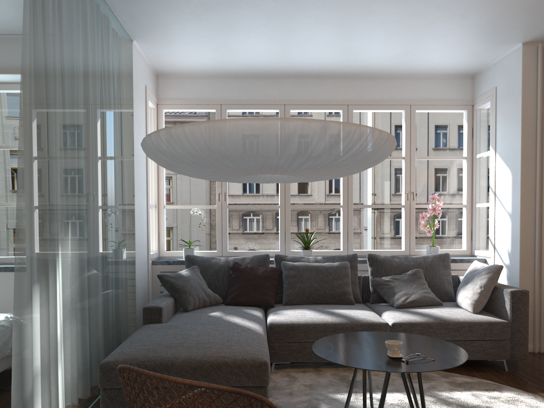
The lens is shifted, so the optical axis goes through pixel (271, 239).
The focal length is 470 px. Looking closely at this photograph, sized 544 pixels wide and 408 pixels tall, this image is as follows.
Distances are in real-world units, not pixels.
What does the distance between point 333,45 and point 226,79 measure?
1.34 m

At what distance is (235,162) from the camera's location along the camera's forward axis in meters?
2.30

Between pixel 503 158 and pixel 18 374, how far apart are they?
4.39 meters

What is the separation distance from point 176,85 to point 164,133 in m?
3.07

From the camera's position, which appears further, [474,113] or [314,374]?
[474,113]

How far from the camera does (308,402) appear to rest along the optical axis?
3.07 m

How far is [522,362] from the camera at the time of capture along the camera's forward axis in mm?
3980

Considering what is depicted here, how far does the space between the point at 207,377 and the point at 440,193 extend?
53.0 m

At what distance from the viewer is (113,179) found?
356 cm

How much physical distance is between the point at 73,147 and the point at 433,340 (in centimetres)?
244

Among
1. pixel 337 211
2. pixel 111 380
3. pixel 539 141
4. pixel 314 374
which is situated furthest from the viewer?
pixel 337 211

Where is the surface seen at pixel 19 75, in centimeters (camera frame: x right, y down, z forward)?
(-116, -75, 216)

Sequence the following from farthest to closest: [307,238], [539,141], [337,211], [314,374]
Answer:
[337,211] → [307,238] → [539,141] → [314,374]

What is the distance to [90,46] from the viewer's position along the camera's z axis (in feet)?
10.1

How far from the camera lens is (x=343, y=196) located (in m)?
5.15

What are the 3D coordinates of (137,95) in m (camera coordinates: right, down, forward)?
(-1.22, -1.31, 4.28)

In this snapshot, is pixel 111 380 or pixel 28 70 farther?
pixel 111 380

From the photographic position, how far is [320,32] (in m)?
3.95

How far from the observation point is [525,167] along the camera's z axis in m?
4.24

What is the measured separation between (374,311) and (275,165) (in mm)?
2333

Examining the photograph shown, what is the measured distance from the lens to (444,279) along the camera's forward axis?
4.50 meters

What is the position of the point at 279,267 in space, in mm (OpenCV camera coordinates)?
(69, 272, 4546)

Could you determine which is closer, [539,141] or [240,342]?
[240,342]
